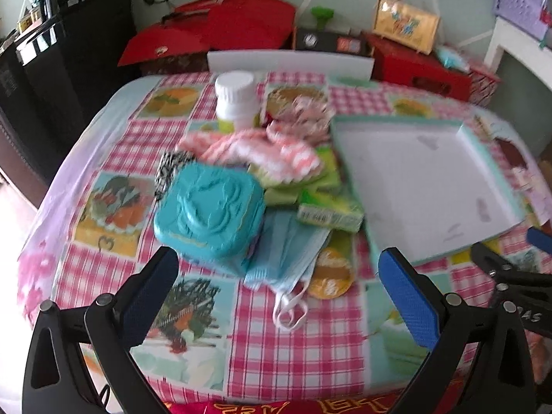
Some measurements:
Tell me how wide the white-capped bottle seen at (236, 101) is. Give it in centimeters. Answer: 5.3
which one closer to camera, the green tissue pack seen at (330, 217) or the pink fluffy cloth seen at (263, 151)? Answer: green tissue pack
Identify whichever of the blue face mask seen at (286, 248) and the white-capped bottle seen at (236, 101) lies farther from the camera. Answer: white-capped bottle
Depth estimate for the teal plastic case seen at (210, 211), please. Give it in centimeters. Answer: 16.9
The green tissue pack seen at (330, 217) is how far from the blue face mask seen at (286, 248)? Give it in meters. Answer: 0.051
